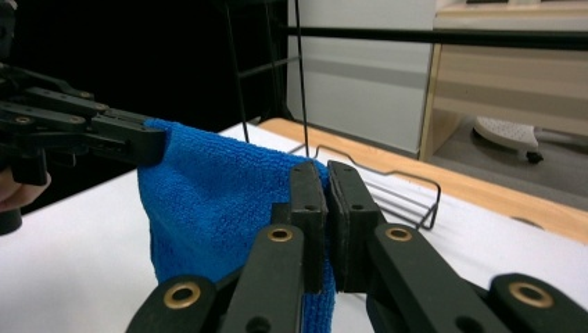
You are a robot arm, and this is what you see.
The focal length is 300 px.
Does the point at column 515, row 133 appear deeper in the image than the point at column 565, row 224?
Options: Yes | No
Yes
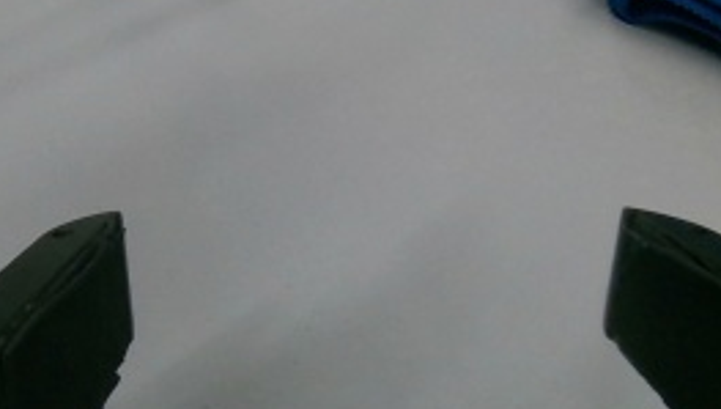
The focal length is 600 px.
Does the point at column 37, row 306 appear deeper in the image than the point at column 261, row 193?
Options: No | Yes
No
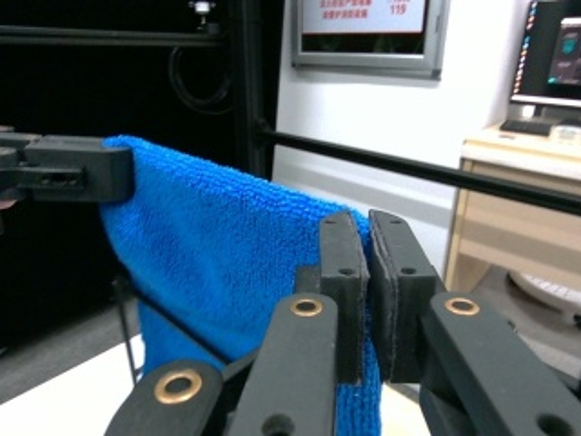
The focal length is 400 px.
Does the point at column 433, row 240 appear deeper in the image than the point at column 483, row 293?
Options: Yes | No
No
